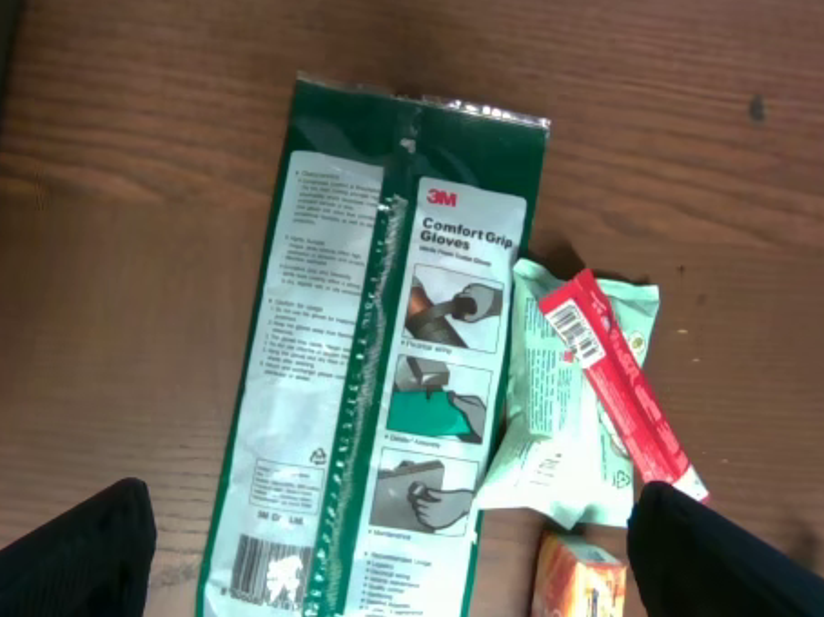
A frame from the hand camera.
Which of the red stick packet @ (574,307) or the pale green pouch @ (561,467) survives longer if the picture is cropped upward from its bottom?
Answer:
The red stick packet
If the photo is trimmed a little at a time from the top, which of the red stick packet @ (574,307) or the pale green pouch gets cut off first?
Answer:
The red stick packet
If the robot turns its camera a little to the right, does the red stick packet @ (574,307) move toward the middle of the view?
Answer:
Yes
